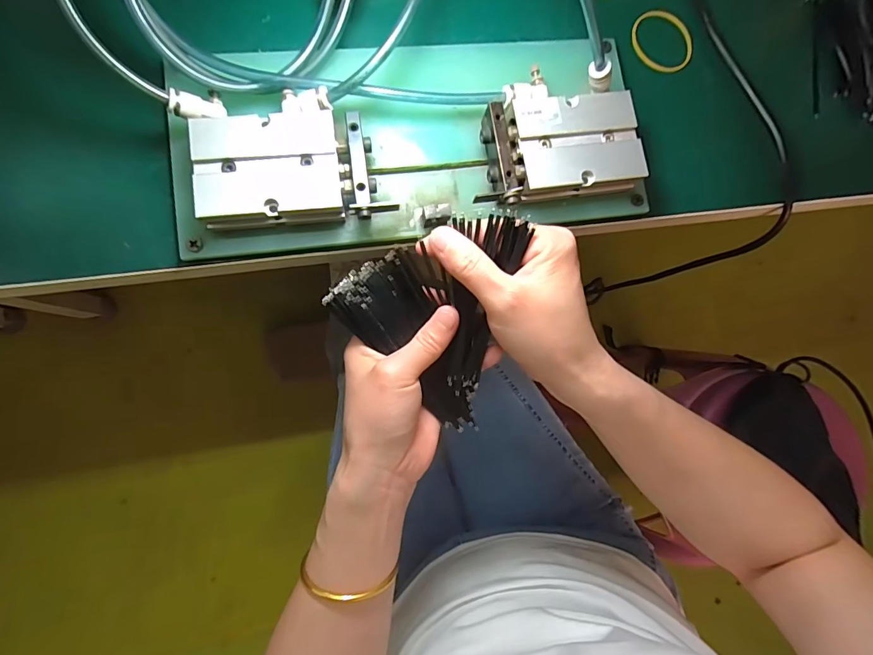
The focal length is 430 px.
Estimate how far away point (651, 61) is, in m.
0.295
